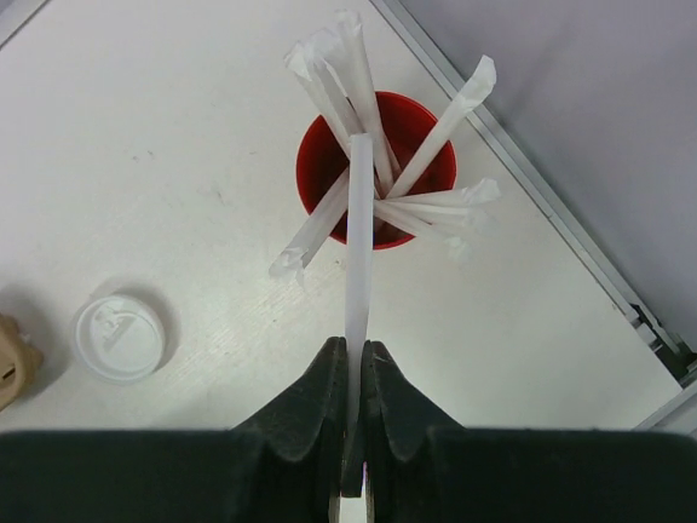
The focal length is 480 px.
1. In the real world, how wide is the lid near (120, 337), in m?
It's about 0.091 m across.
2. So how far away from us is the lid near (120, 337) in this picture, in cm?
48.1 cm.
